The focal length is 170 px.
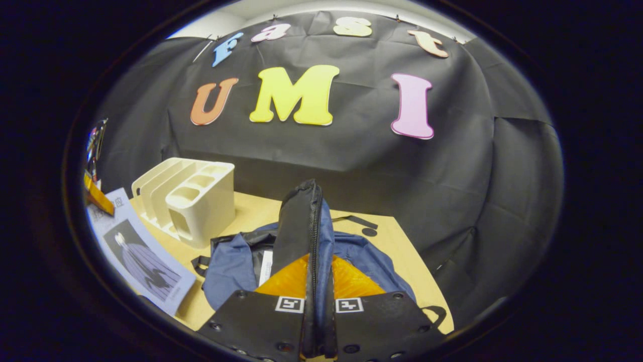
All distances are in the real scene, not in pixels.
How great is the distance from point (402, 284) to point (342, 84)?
28.38 inches

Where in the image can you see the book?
[143, 261]

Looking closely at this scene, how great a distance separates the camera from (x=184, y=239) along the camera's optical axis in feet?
1.027

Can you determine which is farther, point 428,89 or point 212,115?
point 212,115

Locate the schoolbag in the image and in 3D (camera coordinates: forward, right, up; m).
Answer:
(235, 261), at (0.284, -0.170, -0.152)

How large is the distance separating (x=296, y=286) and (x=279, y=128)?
0.634 meters

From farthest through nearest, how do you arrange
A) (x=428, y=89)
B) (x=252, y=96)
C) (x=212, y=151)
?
(x=212, y=151), (x=252, y=96), (x=428, y=89)

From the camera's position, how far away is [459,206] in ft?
1.743

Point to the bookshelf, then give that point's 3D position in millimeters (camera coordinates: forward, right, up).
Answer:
(188, 198), at (343, -352, -10)

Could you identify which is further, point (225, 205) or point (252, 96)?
point (252, 96)

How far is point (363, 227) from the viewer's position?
0.555 m

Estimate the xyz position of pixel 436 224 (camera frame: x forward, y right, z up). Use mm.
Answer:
(588, 526, -147)

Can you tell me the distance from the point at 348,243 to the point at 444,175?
49.0 cm

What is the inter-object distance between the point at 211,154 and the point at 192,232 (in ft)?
1.789

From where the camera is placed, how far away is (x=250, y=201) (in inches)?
25.37

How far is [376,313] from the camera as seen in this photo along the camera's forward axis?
52 mm

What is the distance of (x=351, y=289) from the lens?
3.21 inches

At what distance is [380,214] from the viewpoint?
0.649m

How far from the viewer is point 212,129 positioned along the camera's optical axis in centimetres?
63.0

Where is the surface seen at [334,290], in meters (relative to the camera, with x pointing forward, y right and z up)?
(0.082, 0.010, -0.063)
